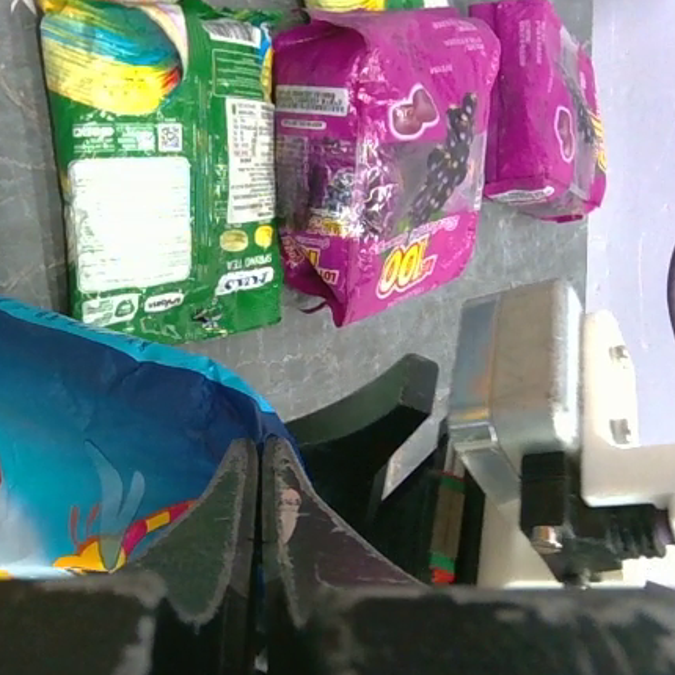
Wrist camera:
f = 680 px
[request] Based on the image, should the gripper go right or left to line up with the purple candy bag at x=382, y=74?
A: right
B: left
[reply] A: right
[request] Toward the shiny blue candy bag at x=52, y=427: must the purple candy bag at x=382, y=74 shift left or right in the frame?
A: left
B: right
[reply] A: left
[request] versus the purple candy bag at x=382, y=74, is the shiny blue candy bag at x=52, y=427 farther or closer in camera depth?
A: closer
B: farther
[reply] A: closer
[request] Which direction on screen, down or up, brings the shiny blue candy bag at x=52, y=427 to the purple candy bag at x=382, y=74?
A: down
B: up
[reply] B: up
